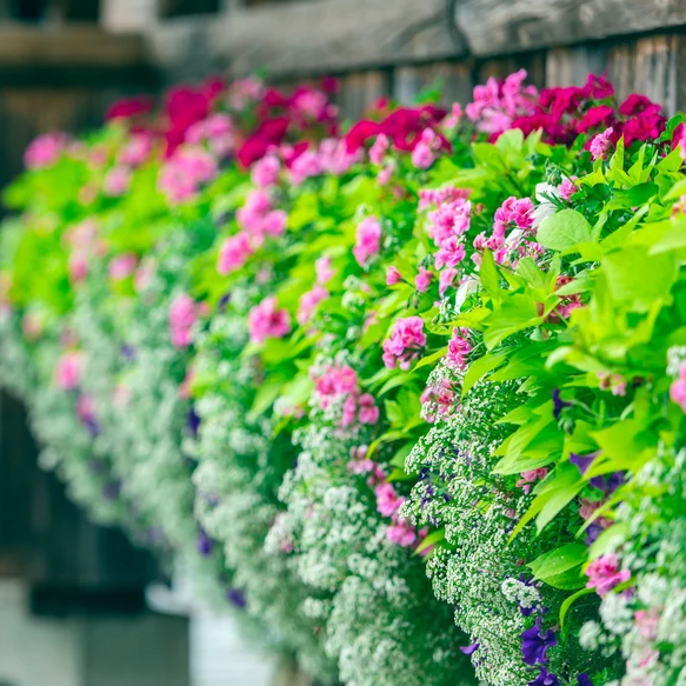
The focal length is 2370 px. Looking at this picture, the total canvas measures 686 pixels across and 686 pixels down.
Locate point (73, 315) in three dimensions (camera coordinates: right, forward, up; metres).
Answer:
(-1.13, 9.90, 0.11)

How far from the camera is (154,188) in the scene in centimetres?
949

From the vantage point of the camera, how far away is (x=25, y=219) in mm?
11097

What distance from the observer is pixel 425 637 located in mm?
5473

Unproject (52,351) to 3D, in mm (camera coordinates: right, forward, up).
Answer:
(-1268, 10325, -36)

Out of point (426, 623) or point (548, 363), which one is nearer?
point (548, 363)

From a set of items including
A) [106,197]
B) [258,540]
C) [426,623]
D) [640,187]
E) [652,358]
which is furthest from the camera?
[106,197]

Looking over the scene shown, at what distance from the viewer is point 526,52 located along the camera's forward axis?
709 cm

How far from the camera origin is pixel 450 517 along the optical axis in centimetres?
446

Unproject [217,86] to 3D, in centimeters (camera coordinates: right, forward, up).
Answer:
(-50, 932, 101)

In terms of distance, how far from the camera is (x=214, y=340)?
22.8 feet

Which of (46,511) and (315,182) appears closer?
(315,182)

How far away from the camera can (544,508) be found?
392cm

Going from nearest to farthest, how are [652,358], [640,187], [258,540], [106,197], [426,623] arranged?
[652,358] < [640,187] < [426,623] < [258,540] < [106,197]

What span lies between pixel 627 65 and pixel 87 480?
15.2 feet

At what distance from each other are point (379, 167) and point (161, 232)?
2.22 m

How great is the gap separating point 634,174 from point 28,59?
7467 millimetres

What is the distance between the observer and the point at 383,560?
17.5ft

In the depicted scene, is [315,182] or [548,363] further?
[315,182]

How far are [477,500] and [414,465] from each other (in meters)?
0.19

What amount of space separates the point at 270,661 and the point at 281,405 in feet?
20.8

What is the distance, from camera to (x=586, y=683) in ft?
13.9

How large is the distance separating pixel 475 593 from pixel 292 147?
3638 millimetres
